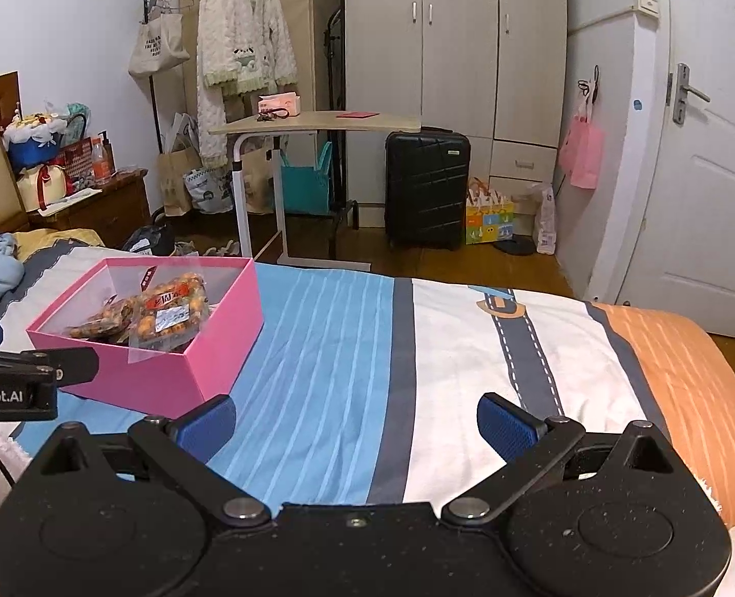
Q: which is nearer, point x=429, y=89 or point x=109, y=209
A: point x=109, y=209
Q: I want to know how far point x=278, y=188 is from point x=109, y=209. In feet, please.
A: 2.1
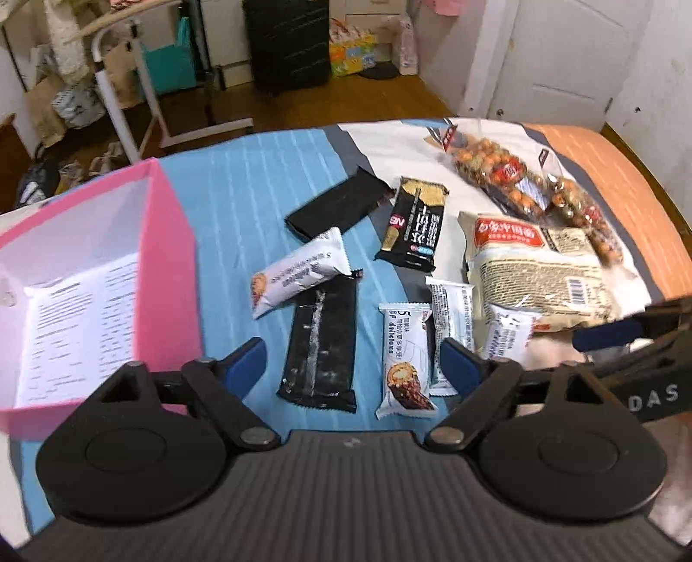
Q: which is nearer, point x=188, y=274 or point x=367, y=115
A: point x=188, y=274
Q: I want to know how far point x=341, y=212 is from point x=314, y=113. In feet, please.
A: 3.6
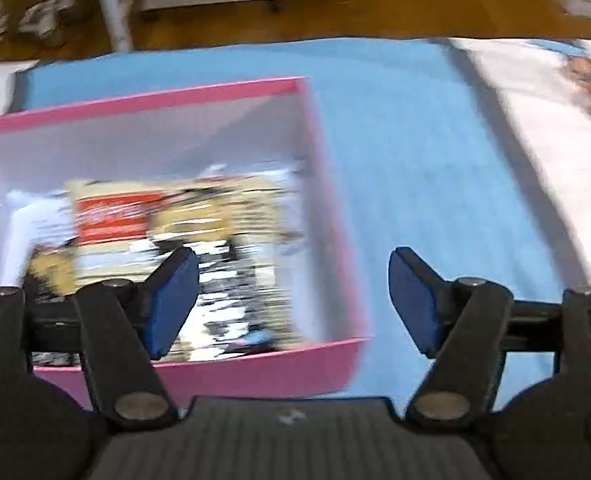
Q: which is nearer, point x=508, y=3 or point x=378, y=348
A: point x=378, y=348
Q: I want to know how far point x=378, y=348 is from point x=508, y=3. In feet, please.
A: 4.4
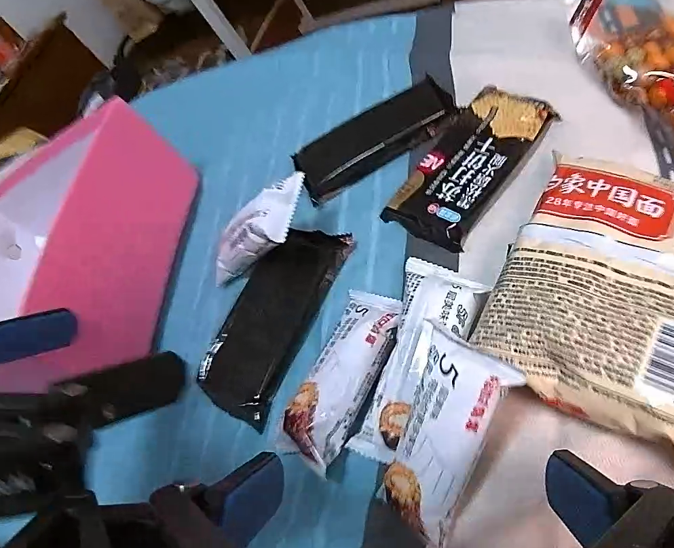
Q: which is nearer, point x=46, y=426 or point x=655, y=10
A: point x=46, y=426
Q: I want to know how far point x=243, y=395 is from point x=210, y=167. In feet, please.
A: 0.7
